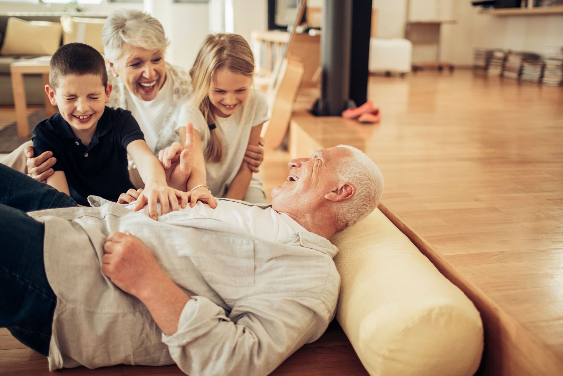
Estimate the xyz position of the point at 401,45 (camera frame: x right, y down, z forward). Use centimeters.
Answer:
(185, -219, 673)

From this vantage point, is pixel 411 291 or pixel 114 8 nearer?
pixel 411 291

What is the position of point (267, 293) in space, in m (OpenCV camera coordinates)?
(-0.03, 0.25, 1.04)

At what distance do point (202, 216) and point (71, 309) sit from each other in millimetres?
360

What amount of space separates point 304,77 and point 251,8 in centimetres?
289

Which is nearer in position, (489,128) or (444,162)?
(444,162)

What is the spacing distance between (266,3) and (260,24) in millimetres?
323

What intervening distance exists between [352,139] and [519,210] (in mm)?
1262

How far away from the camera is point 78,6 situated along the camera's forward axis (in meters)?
6.39

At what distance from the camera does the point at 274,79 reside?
3.68m

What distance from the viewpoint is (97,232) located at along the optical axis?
1071mm

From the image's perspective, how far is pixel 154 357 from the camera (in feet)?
3.44

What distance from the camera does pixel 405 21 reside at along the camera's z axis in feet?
26.0

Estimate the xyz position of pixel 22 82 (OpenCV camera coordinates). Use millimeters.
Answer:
(-2216, -903, 3734)

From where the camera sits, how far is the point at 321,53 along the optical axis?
364 cm

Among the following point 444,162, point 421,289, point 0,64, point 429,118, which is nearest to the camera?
point 421,289

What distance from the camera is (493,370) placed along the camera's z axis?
982 millimetres

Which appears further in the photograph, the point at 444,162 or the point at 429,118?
the point at 429,118

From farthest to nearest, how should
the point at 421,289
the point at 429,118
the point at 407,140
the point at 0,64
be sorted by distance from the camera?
the point at 0,64 → the point at 429,118 → the point at 407,140 → the point at 421,289

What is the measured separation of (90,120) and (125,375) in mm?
781

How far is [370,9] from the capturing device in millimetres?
3422

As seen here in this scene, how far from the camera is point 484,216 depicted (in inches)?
58.2

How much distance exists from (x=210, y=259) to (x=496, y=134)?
228 cm
